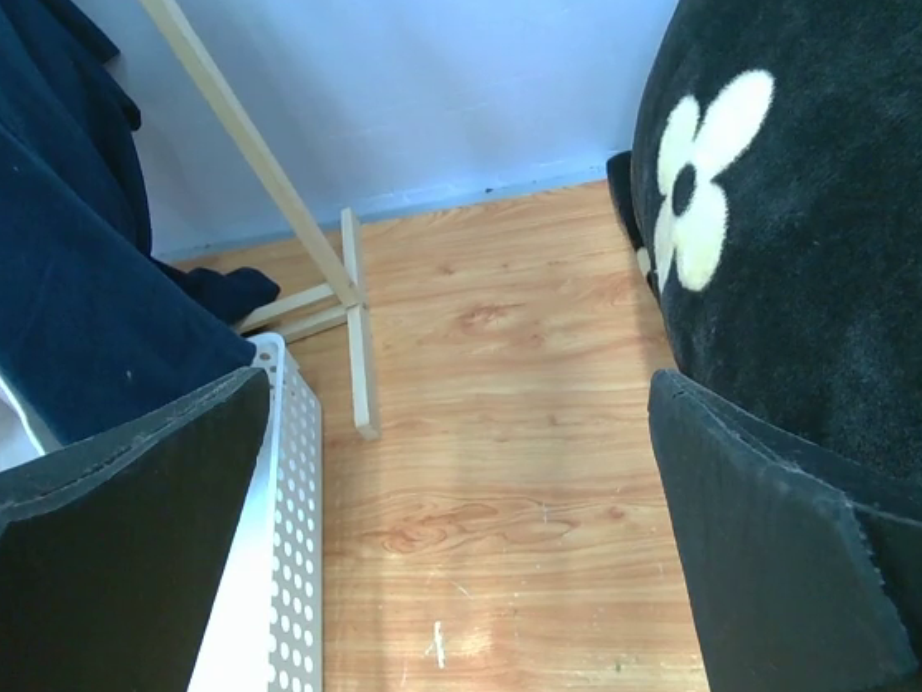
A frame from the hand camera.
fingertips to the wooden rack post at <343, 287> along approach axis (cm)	29.2
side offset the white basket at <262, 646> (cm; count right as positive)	-11.0
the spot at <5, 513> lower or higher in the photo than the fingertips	lower
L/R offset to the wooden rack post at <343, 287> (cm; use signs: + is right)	-11.5
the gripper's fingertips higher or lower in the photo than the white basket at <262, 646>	higher
